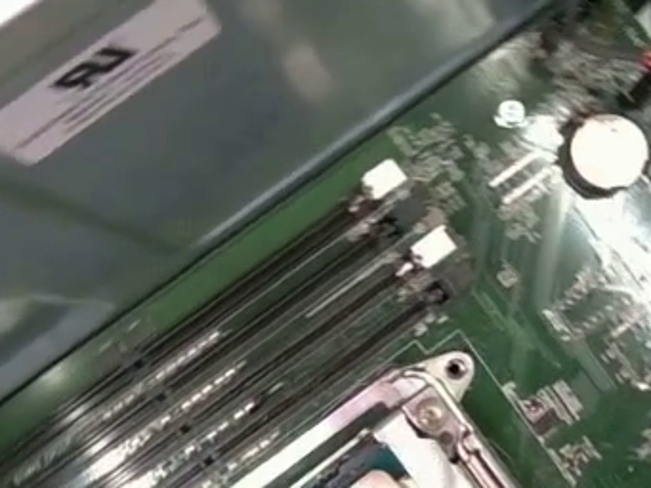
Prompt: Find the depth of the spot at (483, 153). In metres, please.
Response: About 0.202 metres from the camera.

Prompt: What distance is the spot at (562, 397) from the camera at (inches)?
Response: I'd estimate 7.6 inches.

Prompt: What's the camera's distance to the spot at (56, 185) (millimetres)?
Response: 113 millimetres.

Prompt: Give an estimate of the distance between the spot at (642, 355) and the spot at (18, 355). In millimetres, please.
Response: Looks like 160 millimetres.

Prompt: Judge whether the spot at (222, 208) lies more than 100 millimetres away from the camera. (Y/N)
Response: Y

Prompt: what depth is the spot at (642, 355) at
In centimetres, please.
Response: Roughly 19.4 centimetres from the viewpoint.

